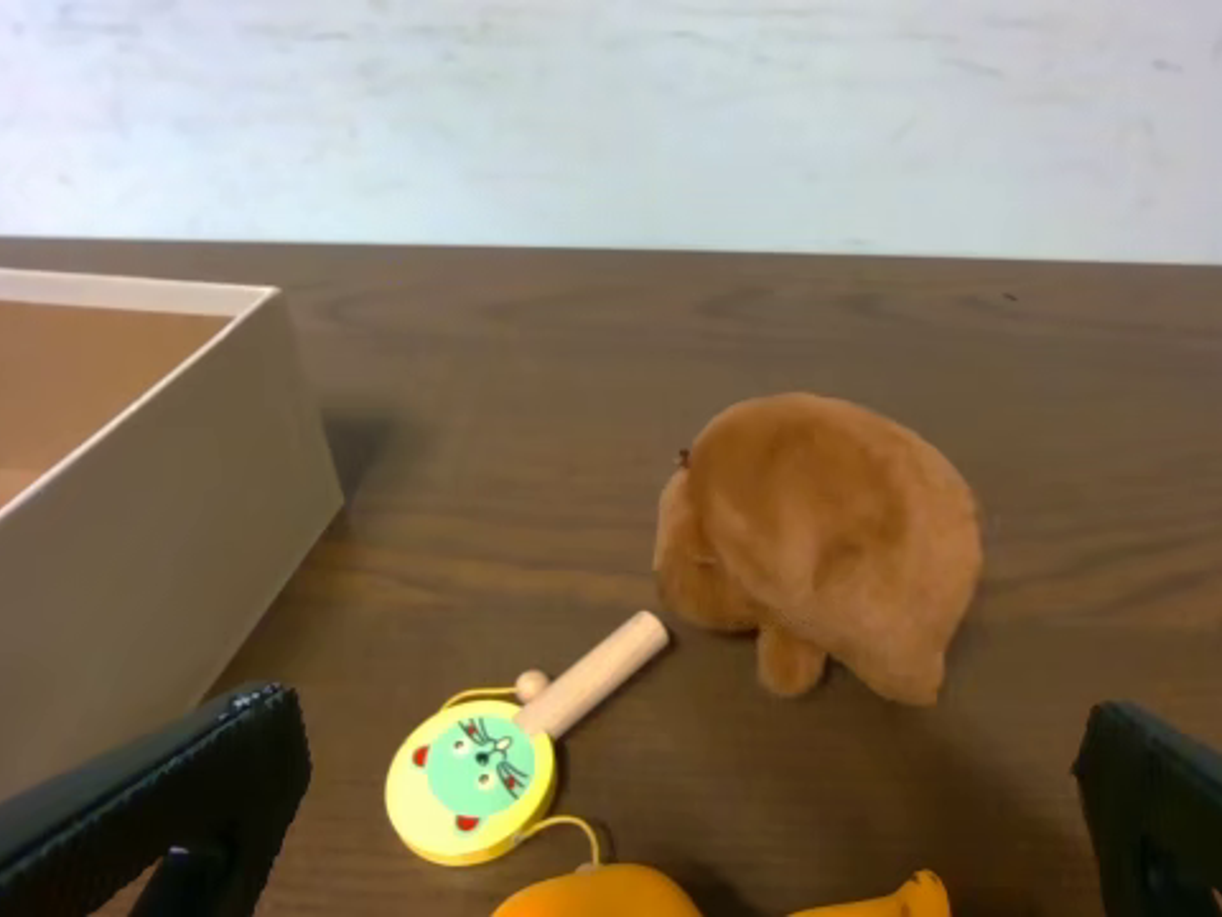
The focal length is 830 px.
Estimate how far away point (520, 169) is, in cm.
56.6
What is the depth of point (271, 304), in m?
0.294
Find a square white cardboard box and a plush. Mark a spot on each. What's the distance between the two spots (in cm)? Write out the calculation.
Square white cardboard box: pixel (85, 571), depth: about 23.0 cm
Plush: pixel (821, 536), depth: about 24.5 cm
Gap across the image: about 20.9 cm
Depth gap = 24.5 - 23.0 = 1.5 cm
Distance = sqrt(gap across the image^2 + depth gap^2) = sqrt(20.9^2 + 1.5^2) = 21.0 cm
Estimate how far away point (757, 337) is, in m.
0.484
